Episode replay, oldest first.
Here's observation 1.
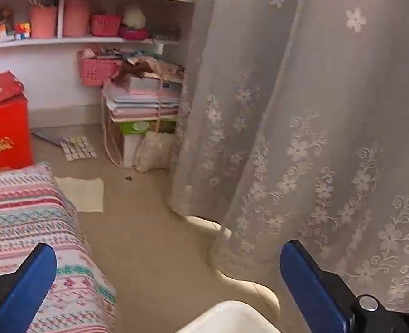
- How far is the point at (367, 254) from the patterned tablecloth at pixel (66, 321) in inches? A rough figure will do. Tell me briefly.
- Best guess: 17 inches.
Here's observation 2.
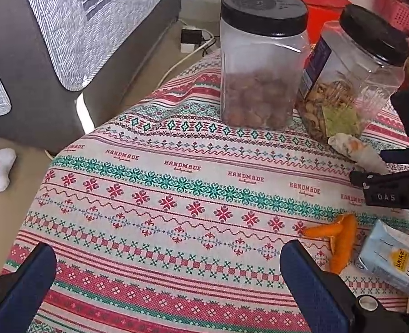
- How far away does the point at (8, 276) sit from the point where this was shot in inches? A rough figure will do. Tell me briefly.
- Its depth is about 3 inches.
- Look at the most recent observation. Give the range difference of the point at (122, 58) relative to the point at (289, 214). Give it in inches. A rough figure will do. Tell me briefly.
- Depth difference is 12 inches.
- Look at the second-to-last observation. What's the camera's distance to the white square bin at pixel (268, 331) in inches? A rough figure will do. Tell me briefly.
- Its depth is about 14 inches.
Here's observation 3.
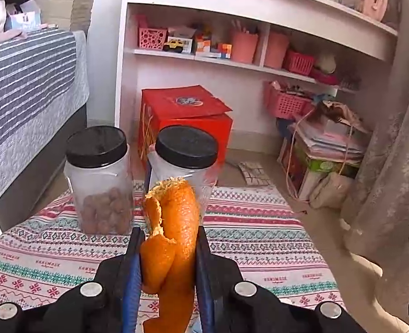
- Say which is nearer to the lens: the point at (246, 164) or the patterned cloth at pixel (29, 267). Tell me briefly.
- Should be the patterned cloth at pixel (29, 267).
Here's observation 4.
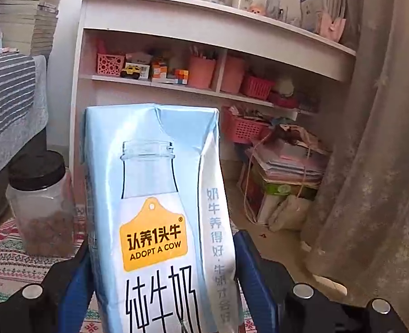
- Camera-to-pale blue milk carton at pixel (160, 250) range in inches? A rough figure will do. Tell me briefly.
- Approximately 4 inches.
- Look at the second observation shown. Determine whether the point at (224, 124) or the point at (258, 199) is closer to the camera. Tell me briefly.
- Looks like the point at (258, 199).
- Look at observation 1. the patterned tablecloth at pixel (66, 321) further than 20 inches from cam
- No
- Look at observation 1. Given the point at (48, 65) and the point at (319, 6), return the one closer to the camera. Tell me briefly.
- Should be the point at (319, 6).
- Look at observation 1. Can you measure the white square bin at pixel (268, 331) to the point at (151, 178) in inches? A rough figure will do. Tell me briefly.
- 29 inches or so.
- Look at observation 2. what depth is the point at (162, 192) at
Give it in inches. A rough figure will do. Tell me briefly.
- It's roughly 11 inches from the lens.
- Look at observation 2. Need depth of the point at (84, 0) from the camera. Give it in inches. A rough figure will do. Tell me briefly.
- I'd estimate 14 inches.
